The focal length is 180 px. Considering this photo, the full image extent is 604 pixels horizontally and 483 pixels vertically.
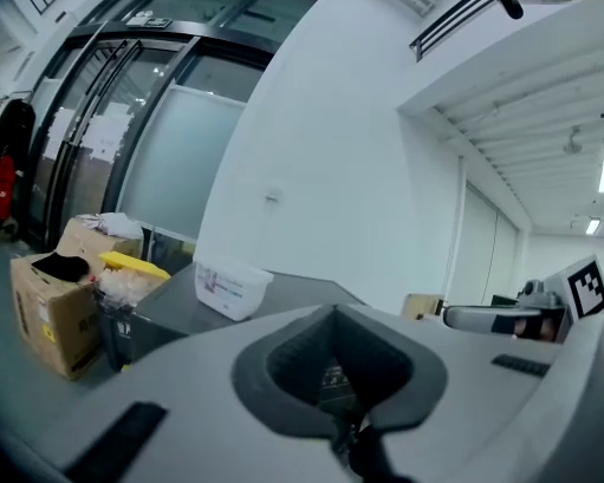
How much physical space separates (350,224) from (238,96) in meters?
1.549

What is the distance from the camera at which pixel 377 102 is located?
1179mm

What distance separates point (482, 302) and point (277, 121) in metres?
4.066

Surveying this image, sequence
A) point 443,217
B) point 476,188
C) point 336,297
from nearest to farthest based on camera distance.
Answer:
point 336,297
point 443,217
point 476,188

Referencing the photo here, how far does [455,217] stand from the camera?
156.2 centimetres

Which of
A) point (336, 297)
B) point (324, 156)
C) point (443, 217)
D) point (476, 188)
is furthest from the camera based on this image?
point (476, 188)

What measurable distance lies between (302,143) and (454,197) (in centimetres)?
180.1

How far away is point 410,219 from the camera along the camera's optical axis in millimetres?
1371

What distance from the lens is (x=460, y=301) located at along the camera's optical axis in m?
1.928

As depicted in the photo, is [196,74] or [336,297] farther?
[196,74]

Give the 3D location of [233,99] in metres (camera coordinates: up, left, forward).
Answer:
(1.250, 0.671, 1.298)

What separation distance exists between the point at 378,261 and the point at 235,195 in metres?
1.137

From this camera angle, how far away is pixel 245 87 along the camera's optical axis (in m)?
1.318

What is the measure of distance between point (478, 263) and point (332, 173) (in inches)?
110.11

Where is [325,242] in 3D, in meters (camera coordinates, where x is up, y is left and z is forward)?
(-0.009, -0.160, 1.208)

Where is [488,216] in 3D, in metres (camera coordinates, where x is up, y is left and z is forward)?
(0.330, -3.120, 2.011)

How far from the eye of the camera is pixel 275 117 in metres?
1.036

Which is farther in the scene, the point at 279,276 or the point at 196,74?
the point at 196,74

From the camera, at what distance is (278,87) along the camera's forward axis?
3.303 feet

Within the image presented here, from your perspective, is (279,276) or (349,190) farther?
(349,190)

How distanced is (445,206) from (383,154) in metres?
0.958

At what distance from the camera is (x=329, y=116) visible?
1.109m

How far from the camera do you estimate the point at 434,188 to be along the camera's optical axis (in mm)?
1426
